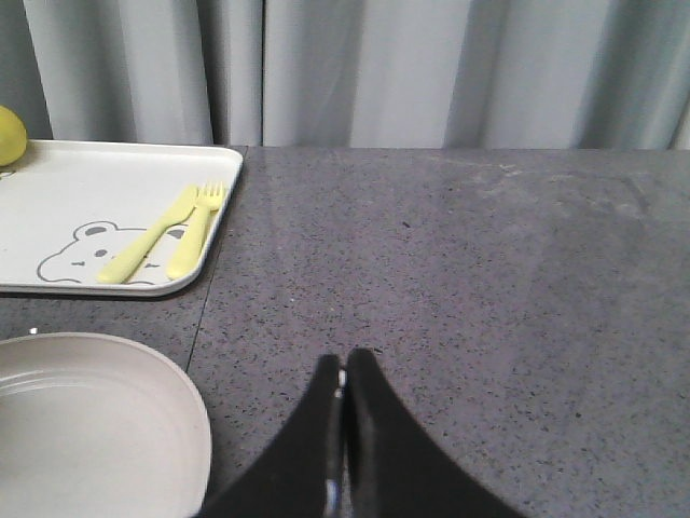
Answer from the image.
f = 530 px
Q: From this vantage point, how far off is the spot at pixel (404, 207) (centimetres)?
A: 53.4 centimetres from the camera.
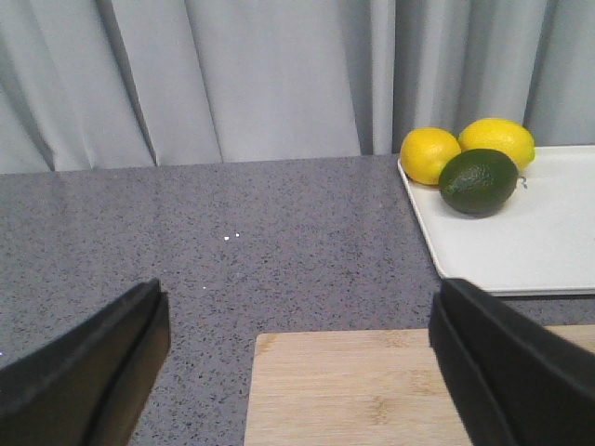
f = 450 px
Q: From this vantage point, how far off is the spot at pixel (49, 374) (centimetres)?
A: 6.8 centimetres from the camera.
